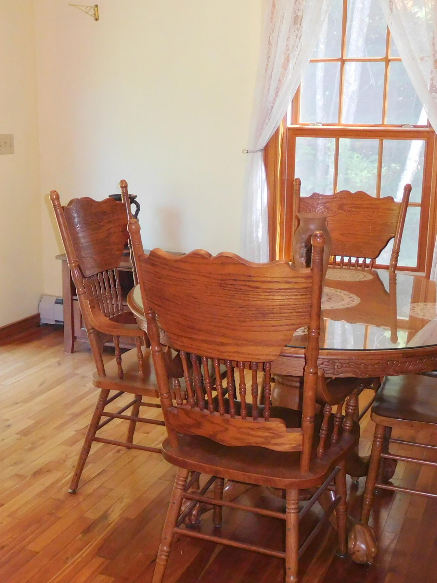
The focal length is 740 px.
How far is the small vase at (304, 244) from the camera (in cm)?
245.2
